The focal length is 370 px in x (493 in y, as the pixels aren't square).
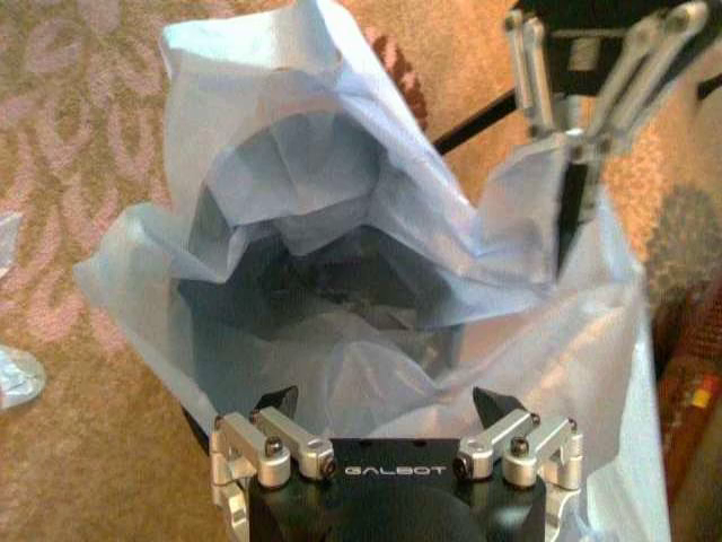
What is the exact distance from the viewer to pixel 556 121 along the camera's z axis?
0.196 meters

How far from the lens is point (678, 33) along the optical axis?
0.141 m

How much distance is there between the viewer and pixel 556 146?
18.5 centimetres

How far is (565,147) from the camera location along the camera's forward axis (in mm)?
184

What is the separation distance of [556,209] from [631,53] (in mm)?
61

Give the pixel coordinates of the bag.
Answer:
(372,281)

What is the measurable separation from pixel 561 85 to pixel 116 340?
0.472 meters

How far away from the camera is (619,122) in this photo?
0.172 metres

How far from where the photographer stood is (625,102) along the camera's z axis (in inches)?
6.60

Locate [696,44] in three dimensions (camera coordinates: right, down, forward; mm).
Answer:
(137, -73, 151)

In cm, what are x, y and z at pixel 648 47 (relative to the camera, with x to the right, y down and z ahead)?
(11.9, -7.3, 15.3)

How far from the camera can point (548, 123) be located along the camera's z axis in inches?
7.70

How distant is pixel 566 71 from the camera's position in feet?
0.621
